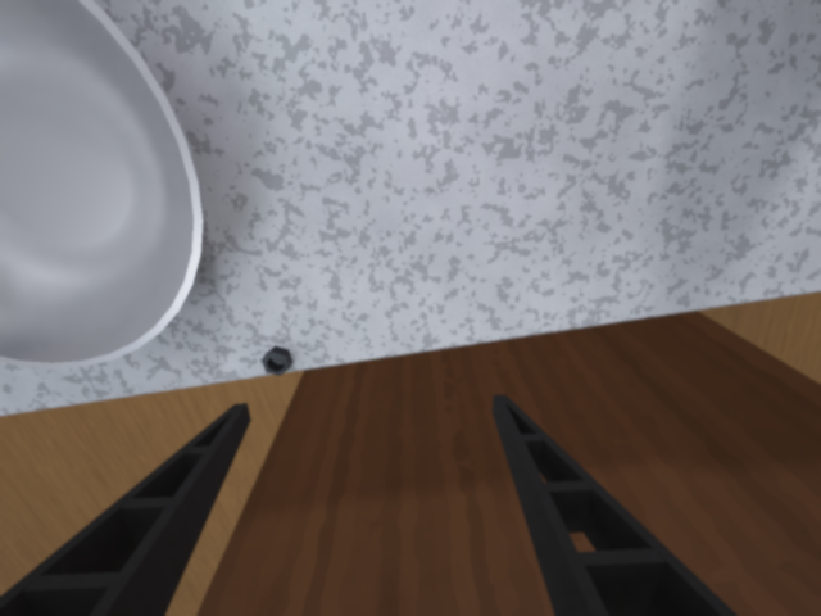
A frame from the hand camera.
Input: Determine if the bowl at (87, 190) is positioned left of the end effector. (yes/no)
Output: Yes
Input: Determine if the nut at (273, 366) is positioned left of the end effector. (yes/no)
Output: Yes
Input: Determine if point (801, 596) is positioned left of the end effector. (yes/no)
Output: No
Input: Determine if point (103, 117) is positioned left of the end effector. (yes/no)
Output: Yes
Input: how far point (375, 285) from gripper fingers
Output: About 0.080m
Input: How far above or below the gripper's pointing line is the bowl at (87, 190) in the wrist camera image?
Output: Up: 0.058m
